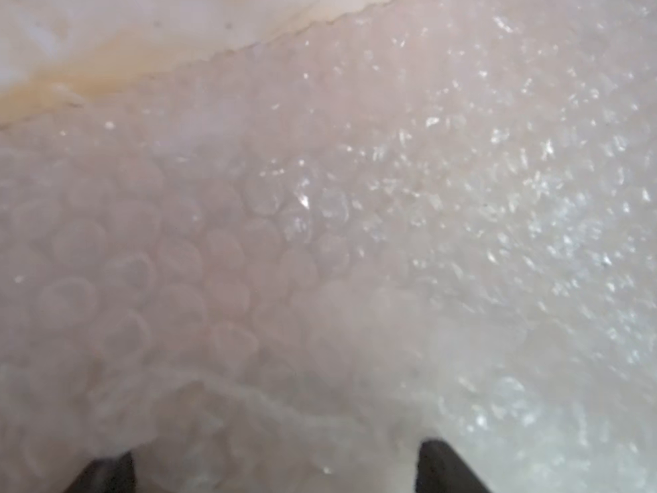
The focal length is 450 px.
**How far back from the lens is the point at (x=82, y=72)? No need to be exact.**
About 4 in

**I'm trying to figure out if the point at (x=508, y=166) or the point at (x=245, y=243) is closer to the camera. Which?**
The point at (x=245, y=243)

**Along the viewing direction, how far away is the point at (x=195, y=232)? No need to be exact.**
About 4 in

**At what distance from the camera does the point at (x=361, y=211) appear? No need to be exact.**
About 5 in

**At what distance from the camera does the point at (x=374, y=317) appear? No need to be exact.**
About 5 in

